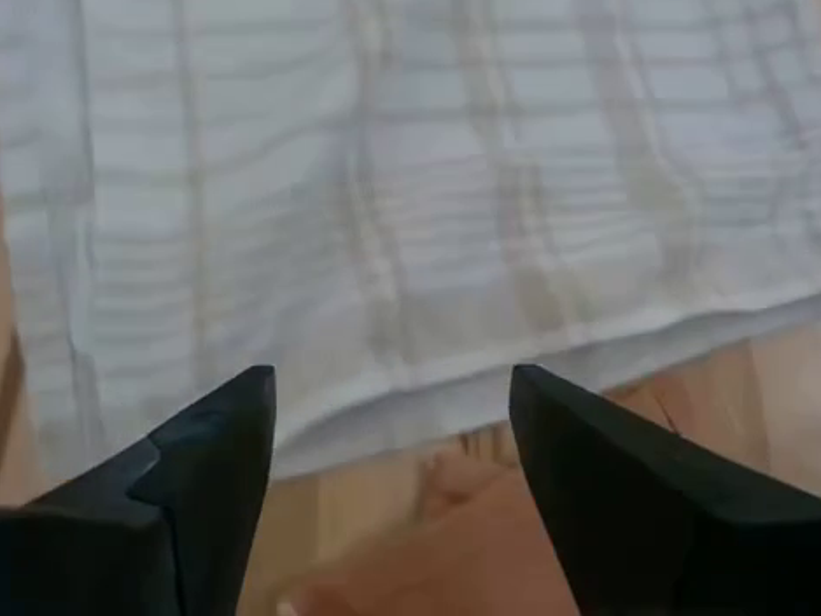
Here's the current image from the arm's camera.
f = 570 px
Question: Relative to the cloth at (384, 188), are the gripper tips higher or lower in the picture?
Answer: lower

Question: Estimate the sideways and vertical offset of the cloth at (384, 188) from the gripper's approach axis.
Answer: 0.4 cm to the right, then 2.1 cm up

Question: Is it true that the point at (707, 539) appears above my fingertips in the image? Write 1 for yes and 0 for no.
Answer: 0

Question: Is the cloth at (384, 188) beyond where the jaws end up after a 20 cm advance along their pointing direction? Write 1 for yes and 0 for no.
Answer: 0

